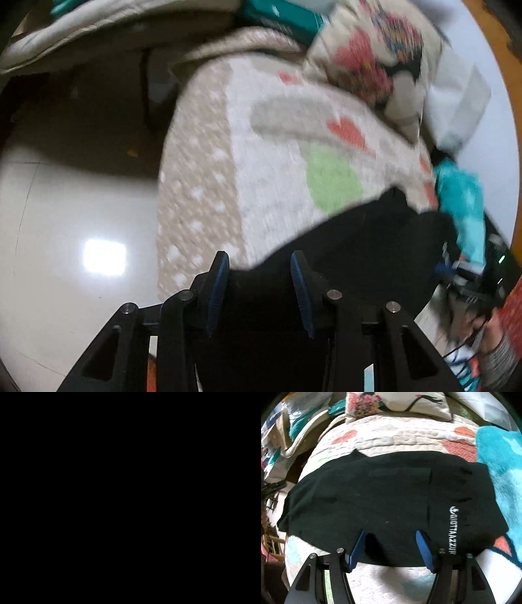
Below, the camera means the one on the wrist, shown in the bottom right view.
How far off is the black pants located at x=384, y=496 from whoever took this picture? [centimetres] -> Depth: 14.2 cm.
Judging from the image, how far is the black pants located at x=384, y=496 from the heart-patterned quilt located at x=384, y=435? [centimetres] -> Around 15.1 cm, point to point.
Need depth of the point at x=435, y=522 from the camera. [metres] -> Approximately 0.120 m.
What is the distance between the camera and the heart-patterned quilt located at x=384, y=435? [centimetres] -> 18.9 cm.
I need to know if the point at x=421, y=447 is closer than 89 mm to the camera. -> no
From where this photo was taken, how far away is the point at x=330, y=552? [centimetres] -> About 13.4 cm from the camera.
